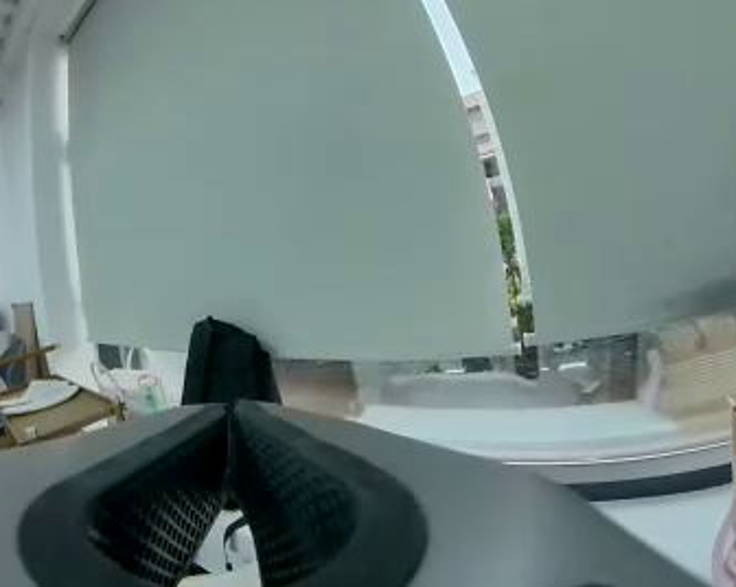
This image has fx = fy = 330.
Tell me how far into the scene the point at (x=483, y=412) sits, measured from the camera.
105.3cm
Find the black backpack. Give the pixel, then the depth in centimetres. (Use 'can't see it' if it's out of view.)
(x=228, y=362), 78.5cm
How far is the point at (x=156, y=404) from me, looking through this camera?
95.5cm
